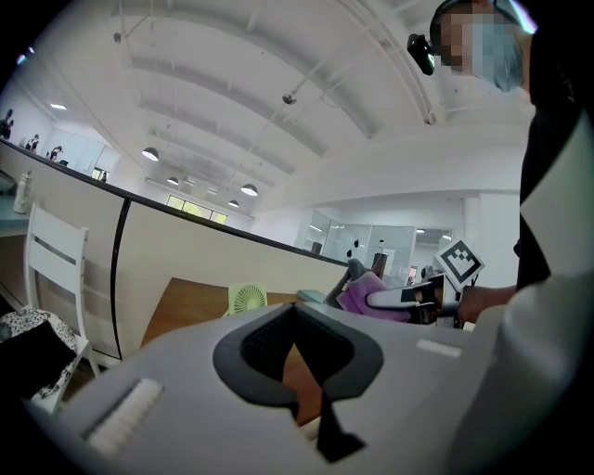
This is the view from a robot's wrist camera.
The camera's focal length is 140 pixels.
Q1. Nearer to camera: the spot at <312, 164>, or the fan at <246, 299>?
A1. the fan at <246, 299>

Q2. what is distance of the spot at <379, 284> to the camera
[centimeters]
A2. 21.3 cm

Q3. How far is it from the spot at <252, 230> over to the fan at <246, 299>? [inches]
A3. 215.8 in

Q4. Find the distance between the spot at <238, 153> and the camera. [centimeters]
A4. 381.4 cm

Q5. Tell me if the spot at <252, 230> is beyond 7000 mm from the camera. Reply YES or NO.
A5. NO

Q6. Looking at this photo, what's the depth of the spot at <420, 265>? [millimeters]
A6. 2951 mm

